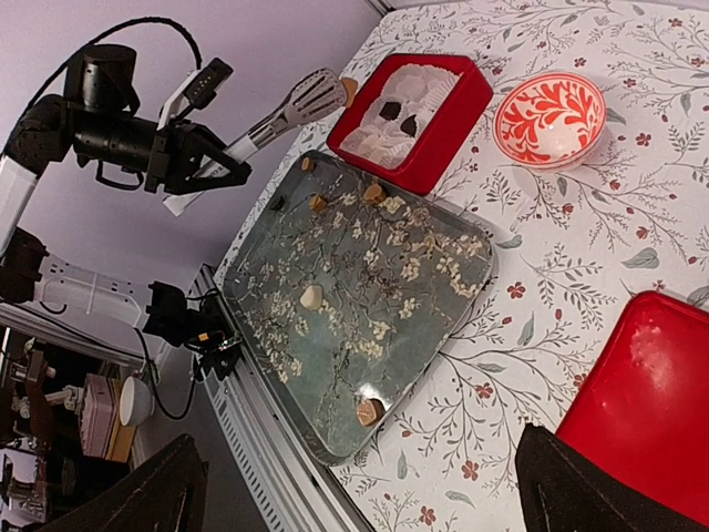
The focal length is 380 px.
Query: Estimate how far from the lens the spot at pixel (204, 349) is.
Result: 63.9 cm.
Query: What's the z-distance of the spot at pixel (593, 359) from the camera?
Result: 25.8 cm.
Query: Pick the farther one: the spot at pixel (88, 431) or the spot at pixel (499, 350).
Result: The spot at pixel (88, 431).
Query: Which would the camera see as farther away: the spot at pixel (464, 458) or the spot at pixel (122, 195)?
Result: The spot at pixel (122, 195).
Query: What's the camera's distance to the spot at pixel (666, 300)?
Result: 22.6 cm.
